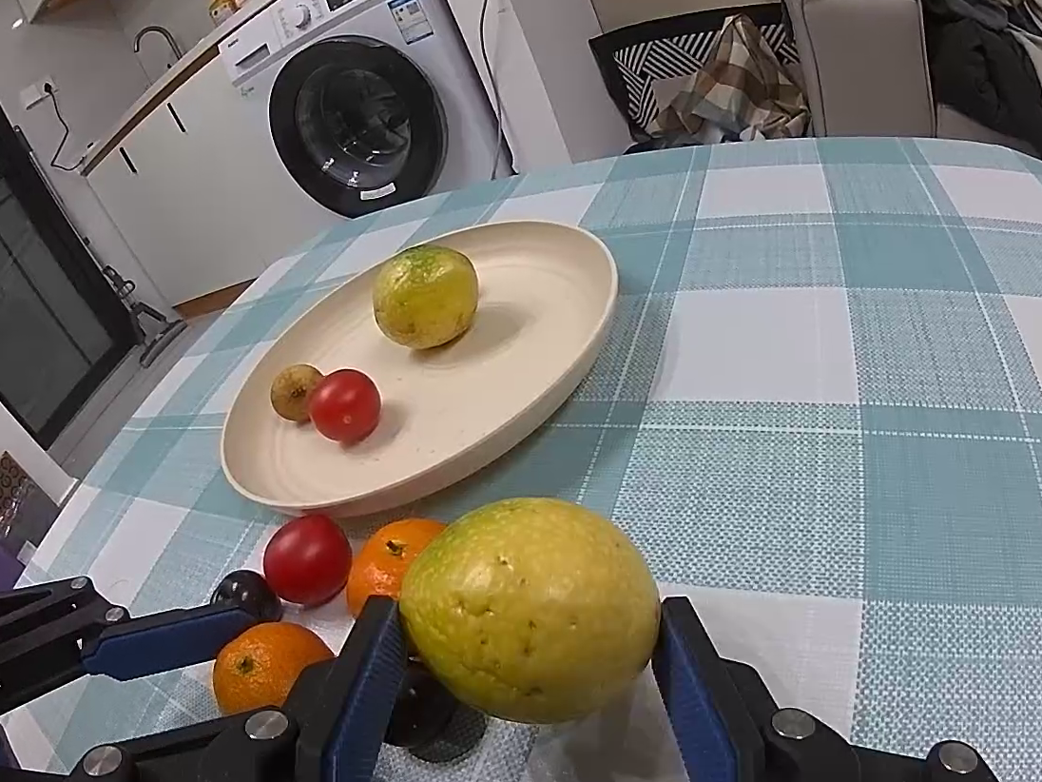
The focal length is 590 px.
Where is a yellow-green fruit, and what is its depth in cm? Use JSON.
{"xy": [529, 604], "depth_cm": 9.8}
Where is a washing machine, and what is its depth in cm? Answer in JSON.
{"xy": [365, 102], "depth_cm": 125.7}
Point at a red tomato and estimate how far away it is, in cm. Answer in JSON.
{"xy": [307, 561], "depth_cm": 17.9}
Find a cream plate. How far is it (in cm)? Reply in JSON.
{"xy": [460, 402], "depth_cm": 24.0}
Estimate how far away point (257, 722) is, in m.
0.075
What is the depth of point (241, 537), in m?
0.239
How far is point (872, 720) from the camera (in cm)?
11.0
